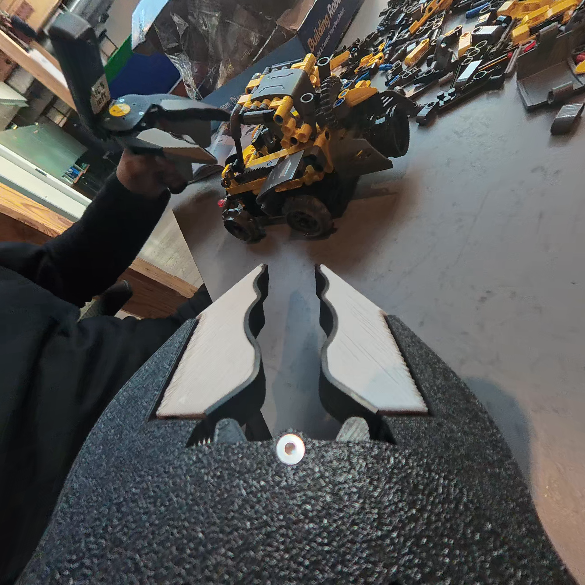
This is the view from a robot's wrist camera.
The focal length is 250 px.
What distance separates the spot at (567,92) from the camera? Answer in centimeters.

around 13.2 cm

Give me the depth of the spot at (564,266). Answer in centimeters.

around 10.7 cm

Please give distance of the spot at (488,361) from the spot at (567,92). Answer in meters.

around 0.154 m

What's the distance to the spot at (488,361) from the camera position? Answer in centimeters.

around 10.7 cm

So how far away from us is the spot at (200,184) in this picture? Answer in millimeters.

around 430 mm

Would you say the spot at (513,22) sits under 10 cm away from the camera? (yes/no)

no

